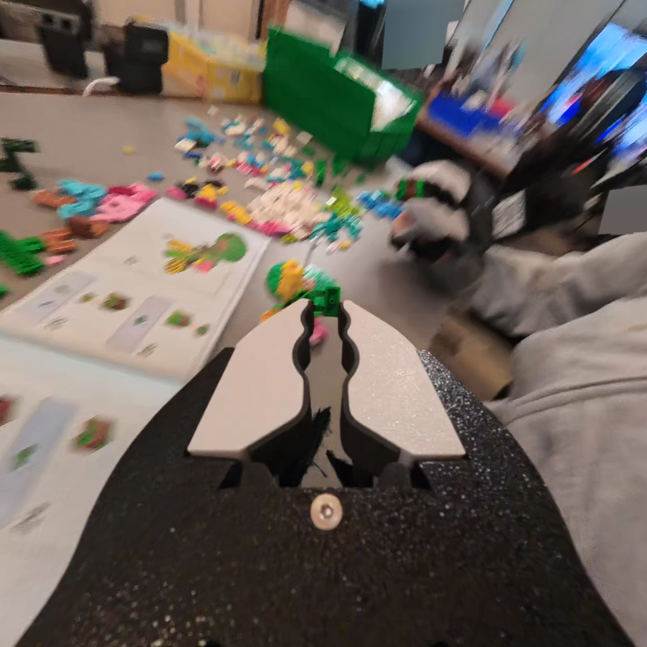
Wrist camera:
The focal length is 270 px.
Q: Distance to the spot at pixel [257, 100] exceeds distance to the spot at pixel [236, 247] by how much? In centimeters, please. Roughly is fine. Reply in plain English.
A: Around 32 centimeters, I think.
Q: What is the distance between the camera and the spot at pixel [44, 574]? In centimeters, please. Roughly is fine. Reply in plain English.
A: Somewhere near 12 centimeters.
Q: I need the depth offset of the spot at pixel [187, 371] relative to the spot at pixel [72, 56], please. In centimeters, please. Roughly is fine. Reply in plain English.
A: Just about -20 centimeters.
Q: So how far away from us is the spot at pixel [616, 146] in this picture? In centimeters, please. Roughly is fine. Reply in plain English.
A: It's about 226 centimeters away.
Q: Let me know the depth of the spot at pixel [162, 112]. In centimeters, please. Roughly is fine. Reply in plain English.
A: 43 centimeters from the camera.
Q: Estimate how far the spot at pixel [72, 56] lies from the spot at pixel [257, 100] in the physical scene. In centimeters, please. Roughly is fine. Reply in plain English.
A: Around 33 centimeters, point to point.
